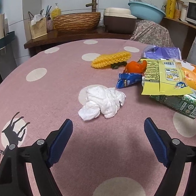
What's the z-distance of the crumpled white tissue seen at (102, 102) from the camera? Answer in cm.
17.7 cm
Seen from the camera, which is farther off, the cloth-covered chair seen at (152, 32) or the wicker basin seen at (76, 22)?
the cloth-covered chair
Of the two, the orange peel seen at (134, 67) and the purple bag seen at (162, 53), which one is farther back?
the purple bag
